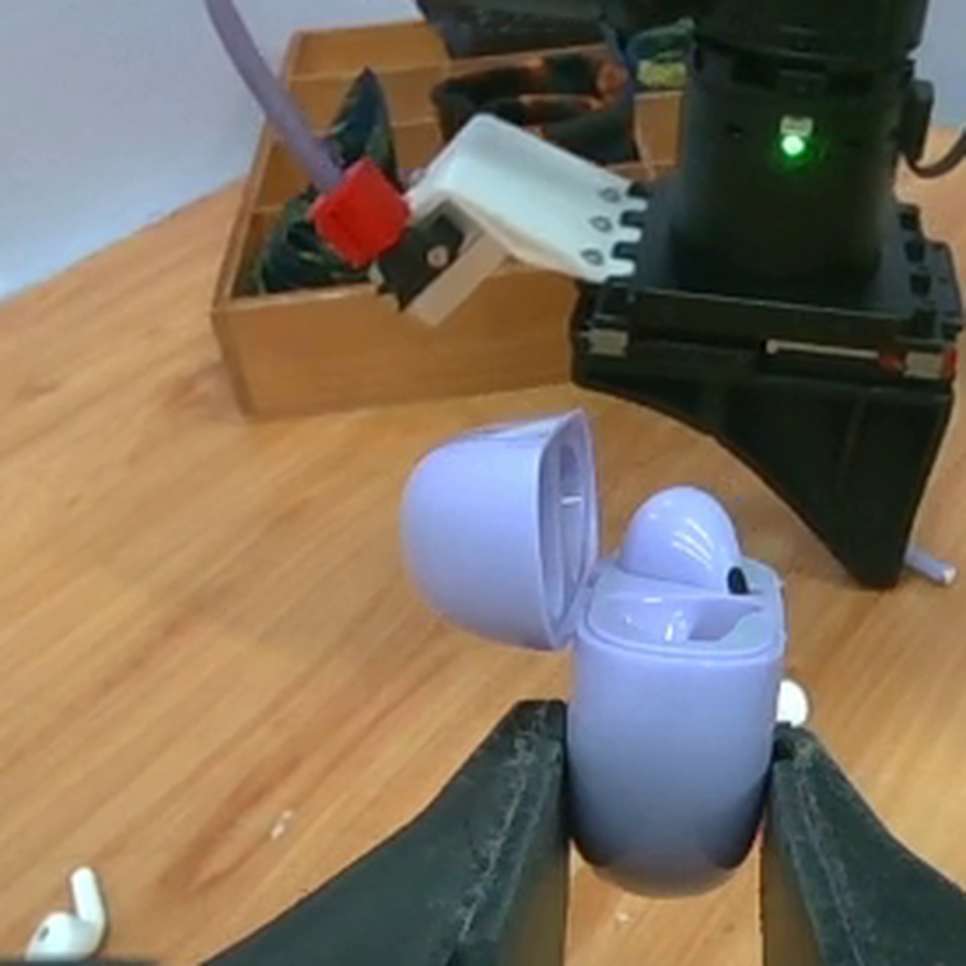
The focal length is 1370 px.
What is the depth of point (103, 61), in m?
0.68
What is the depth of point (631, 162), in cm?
59.1
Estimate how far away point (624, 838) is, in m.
0.13
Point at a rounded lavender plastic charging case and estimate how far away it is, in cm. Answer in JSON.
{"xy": [670, 628], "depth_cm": 12.6}
